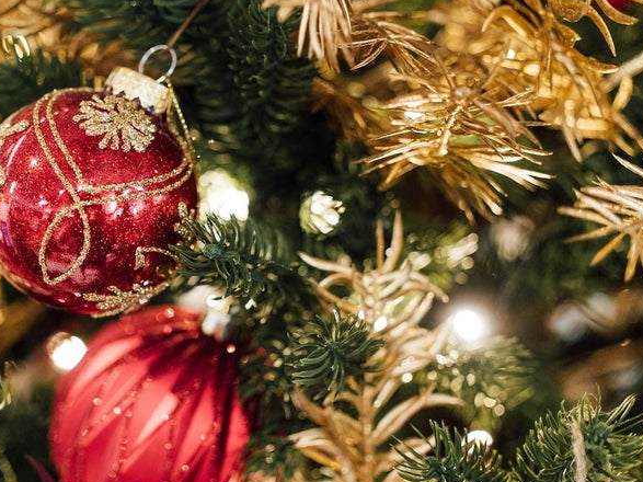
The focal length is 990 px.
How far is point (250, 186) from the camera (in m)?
0.363
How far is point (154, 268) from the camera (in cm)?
30.0
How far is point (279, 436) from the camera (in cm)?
31.8
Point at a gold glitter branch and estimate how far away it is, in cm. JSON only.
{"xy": [459, 137], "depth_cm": 29.1}
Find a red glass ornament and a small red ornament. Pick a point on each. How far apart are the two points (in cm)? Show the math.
Red glass ornament: pixel (158, 433), depth: about 31.3 cm
Small red ornament: pixel (87, 196), depth: about 28.8 cm
Difference across the image: about 7.6 cm
Depth difference = 31.3 - 28.8 = 2.5 cm
Total distance = sqrt(difference across the image^2 + depth difference^2) = sqrt(7.6^2 + 2.5^2) = 8.0 cm
